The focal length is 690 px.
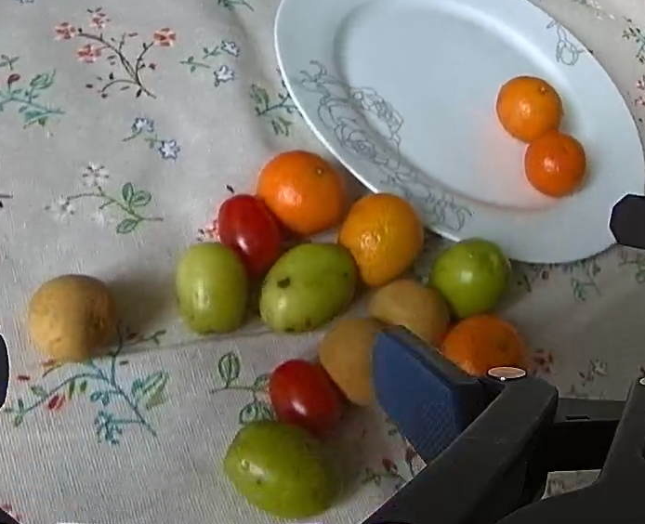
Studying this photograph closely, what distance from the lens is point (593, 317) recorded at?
0.291 m

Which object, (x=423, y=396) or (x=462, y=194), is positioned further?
(x=462, y=194)

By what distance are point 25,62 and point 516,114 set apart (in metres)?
0.227

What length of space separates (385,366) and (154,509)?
9.9 cm

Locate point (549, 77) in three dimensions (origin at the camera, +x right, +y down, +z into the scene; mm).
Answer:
(132, -99, 371)

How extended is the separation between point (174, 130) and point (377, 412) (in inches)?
5.43

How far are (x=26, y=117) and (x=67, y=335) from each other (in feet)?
0.357

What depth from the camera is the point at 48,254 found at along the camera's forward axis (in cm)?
22.8

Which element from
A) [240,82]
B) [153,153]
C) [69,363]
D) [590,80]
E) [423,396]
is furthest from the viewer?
[590,80]

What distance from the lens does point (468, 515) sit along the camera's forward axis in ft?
0.240

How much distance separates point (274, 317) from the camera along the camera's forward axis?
0.230 metres

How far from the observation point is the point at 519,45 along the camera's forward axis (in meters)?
0.378

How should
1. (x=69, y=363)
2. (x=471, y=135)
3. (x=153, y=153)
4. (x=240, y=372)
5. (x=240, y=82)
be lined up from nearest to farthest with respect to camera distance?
(x=69, y=363)
(x=240, y=372)
(x=153, y=153)
(x=240, y=82)
(x=471, y=135)

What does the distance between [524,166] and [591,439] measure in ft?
0.769

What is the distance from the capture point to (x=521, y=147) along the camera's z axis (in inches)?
12.98

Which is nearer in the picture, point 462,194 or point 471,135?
point 462,194

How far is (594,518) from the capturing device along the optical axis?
2.71 inches

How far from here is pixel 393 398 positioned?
13.5cm

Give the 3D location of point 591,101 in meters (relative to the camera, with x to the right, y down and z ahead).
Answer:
(0.154, -0.084, 0.364)

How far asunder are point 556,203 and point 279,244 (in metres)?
0.143

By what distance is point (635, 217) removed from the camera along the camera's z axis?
0.792ft

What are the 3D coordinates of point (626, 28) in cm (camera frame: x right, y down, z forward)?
(21.9, -15.3, 43.4)

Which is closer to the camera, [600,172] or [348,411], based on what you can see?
[348,411]
